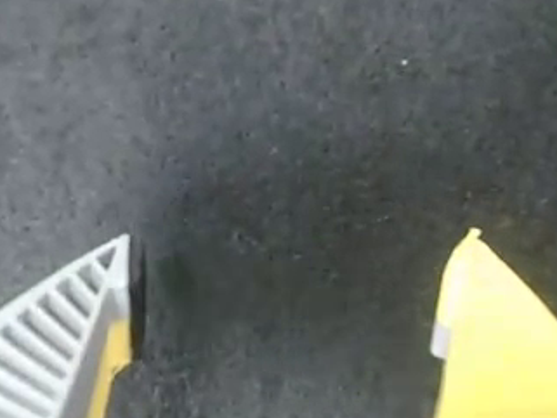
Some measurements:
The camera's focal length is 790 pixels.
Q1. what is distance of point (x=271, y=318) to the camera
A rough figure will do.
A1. 14 cm

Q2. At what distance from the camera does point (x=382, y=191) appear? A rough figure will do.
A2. 13 cm

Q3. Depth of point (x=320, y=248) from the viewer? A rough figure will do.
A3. 13 cm

